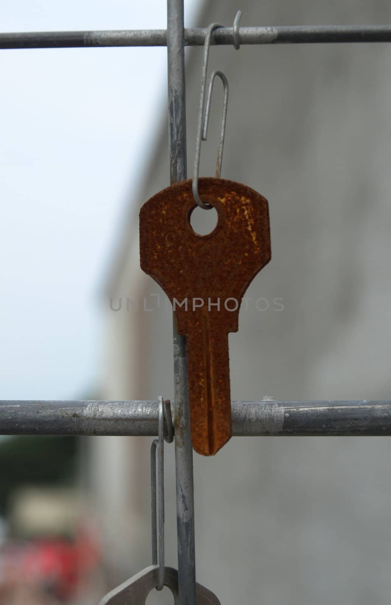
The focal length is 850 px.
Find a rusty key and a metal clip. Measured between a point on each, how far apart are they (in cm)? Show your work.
Rusty key: at (205, 284), depth ≈ 15.9 cm
Metal clip: at (160, 451), depth ≈ 16.6 cm
Difference across the image ≈ 3.4 cm
Depth difference = 16.6 − 15.9 = 0.7 cm
Total distance = √(difference across the image² + depth difference²) = √(3.4² + 0.7²) = 3.5 cm
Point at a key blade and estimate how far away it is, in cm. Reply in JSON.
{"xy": [208, 384], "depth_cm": 15.7}
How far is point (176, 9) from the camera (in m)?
0.180
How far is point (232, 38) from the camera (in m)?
0.190
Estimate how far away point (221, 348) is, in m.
0.157
